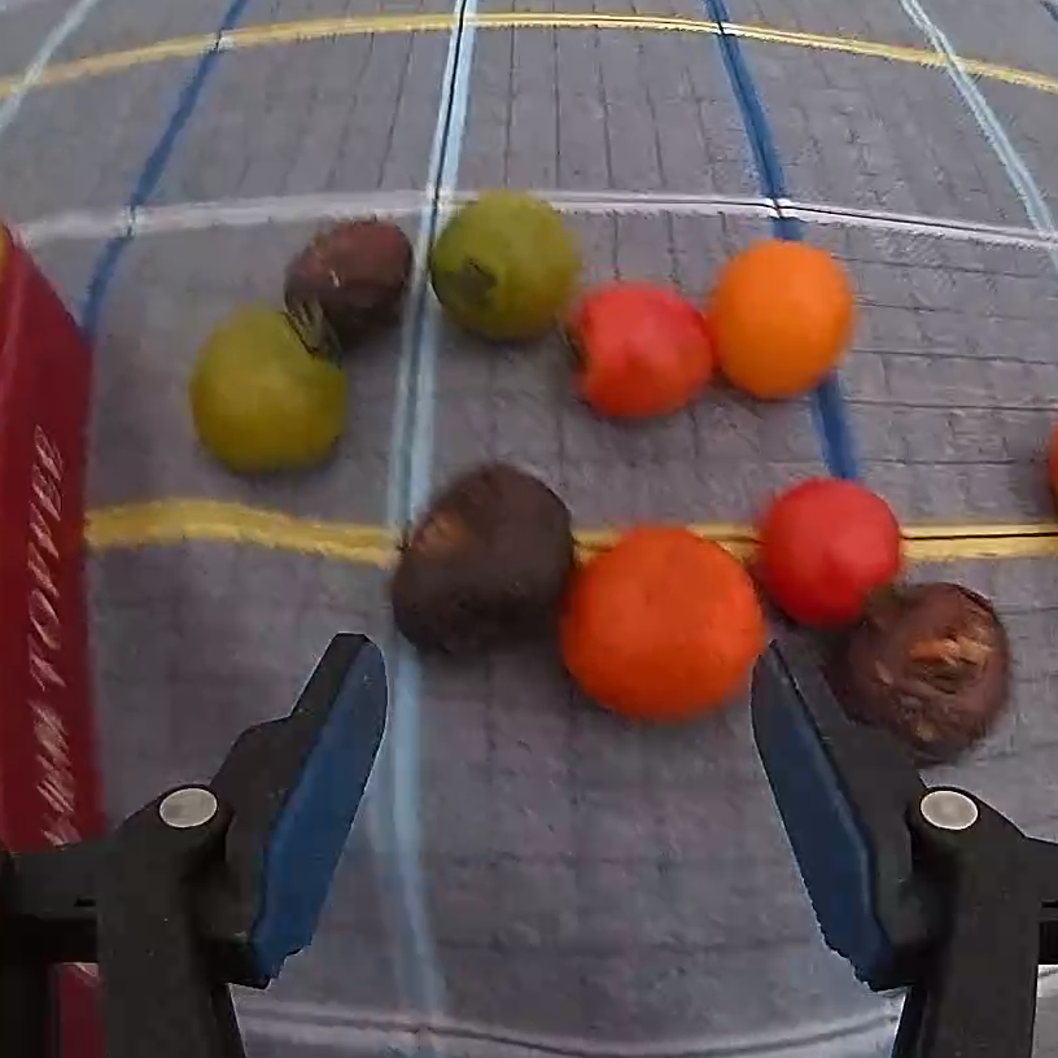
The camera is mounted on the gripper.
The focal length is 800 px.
1. Which way, left or right in the camera view, would the red tomato near <823, 540> need to slide to close the horizontal gap with the dark brown wrinkled fruit near <485, 563>?
left
2. Which object has less sideways clearance from the picture's left border, the dark brown wrinkled fruit near <485, 563> or the orange near <665, 616>?
the dark brown wrinkled fruit
3. If you cut the photo in half but wanted to keep the red tomato near <823, 540>, which half would you keep, left or right?
right
